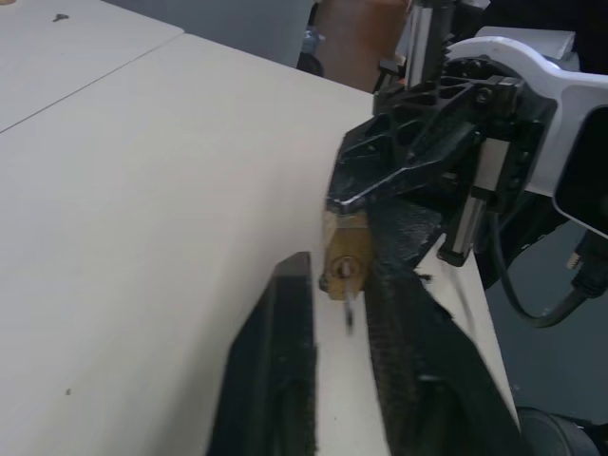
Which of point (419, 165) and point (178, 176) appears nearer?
point (419, 165)

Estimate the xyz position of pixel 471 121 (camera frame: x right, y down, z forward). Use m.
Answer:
(0.053, -0.035, 0.118)

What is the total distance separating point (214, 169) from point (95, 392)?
0.187 meters

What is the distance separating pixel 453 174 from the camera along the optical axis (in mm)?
131

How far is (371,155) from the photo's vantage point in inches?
4.21

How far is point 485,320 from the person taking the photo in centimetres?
27.1

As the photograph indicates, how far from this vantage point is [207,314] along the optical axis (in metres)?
0.207

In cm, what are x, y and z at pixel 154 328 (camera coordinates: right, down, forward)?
(-7.7, 5.0, 19.2)

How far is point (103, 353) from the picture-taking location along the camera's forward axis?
0.576 ft

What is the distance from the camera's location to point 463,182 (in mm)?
132

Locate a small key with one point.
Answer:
(348,313)

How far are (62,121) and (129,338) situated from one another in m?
0.211

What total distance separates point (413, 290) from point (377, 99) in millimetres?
83

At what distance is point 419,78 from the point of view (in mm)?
127

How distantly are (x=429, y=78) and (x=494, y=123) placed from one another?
26mm

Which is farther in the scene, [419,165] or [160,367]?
[160,367]

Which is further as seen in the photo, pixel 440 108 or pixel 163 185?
pixel 163 185

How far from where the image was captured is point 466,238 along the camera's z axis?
0.153 meters
